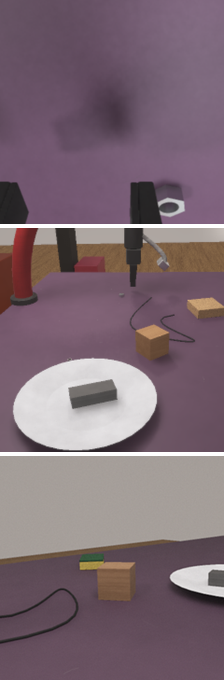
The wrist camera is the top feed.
Projected onto the approach axis, the distance from the fingertips to the nut comes to 0.022 meters.
Relative to the end effector, the nut falls on the right.
